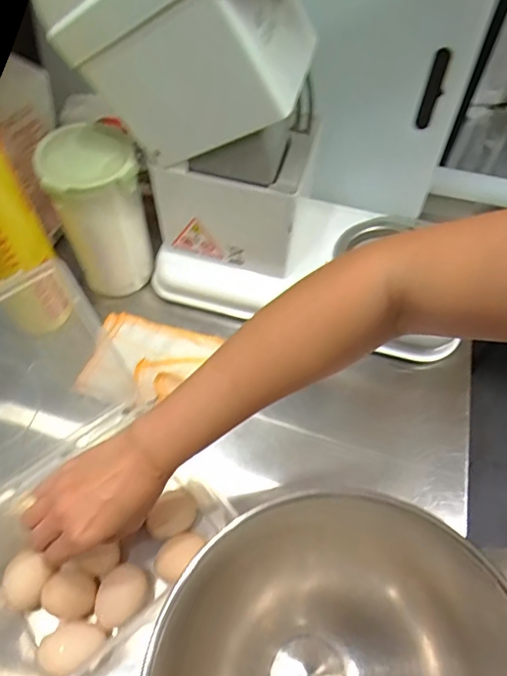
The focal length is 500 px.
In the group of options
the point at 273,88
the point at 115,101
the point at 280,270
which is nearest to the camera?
the point at 273,88

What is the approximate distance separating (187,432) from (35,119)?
1.616 ft

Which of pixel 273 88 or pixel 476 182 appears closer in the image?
pixel 273 88

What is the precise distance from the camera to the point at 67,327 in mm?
628

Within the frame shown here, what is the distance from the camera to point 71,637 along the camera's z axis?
429mm

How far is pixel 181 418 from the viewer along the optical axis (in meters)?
0.36

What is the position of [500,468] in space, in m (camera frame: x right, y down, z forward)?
(0.730, 0.385, 1.484)

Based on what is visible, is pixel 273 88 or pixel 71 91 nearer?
pixel 273 88

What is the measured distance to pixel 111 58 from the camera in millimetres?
436

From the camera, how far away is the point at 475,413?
1.49 m

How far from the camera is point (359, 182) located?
2.694 feet

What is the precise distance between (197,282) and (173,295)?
47 mm

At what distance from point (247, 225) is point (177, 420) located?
0.28 meters

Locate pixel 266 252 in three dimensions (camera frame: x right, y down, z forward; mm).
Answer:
(15, -102, 596)

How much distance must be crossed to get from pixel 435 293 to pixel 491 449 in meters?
1.40

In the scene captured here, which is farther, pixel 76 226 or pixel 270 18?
pixel 76 226

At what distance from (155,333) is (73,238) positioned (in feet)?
0.48

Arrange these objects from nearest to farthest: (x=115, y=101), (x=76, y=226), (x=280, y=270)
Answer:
(x=115, y=101)
(x=76, y=226)
(x=280, y=270)

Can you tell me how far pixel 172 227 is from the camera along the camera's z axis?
23.75 inches

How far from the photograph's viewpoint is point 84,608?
0.44 metres

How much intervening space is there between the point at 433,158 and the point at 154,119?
469 mm

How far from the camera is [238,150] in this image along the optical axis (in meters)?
0.48

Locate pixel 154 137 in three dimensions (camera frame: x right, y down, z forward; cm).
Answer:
(-9.7, -19.7, 49.4)
